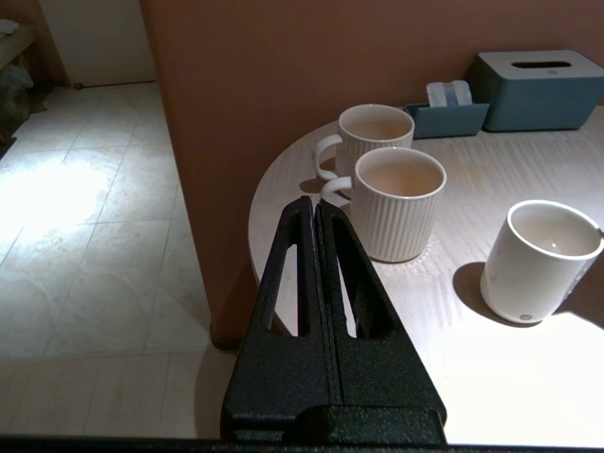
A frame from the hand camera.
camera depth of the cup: 0.328 metres
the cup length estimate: 0.119 metres
